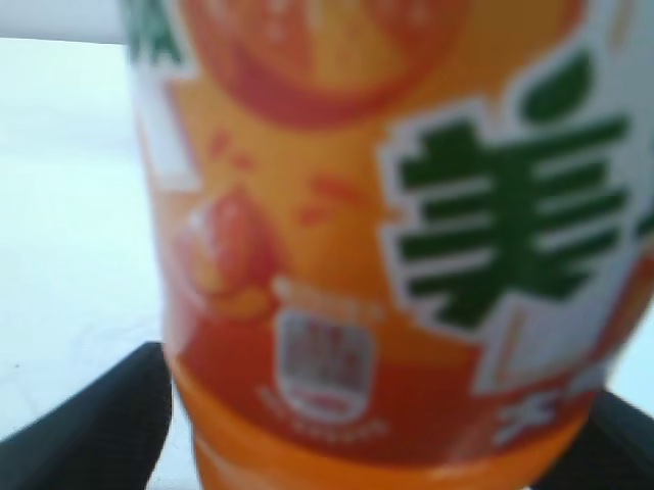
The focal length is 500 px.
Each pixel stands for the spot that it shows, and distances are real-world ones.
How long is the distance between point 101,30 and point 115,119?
0.234 metres

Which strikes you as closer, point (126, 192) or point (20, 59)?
point (126, 192)

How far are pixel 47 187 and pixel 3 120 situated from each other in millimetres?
112

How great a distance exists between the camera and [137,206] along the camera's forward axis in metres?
0.288

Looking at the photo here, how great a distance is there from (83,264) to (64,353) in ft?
0.190

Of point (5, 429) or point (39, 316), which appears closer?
point (5, 429)

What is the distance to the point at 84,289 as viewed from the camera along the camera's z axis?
23.1cm

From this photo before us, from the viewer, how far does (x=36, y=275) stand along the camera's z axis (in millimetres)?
238

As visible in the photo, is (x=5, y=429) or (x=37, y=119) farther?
(x=37, y=119)

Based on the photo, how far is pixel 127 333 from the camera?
21.0 centimetres

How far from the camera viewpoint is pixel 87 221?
27.6 centimetres

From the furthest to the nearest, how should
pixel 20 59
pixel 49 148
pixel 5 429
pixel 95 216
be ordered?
pixel 20 59 → pixel 49 148 → pixel 95 216 → pixel 5 429

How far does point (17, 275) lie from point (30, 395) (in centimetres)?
7.6

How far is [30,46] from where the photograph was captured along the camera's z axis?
0.512 meters

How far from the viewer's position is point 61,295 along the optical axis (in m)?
0.227

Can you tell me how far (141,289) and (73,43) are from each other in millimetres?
409

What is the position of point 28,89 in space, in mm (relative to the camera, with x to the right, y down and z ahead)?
(-247, -115, 419)

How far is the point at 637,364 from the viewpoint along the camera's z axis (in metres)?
0.218

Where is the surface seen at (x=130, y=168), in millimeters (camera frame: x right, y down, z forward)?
(-126, -38, 323)

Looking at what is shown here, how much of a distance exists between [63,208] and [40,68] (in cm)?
24.5

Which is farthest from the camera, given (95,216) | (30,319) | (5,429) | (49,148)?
(49,148)

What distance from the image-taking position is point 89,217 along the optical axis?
27.8 cm

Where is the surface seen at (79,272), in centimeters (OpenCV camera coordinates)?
(-11.8, 2.1, 24.1)
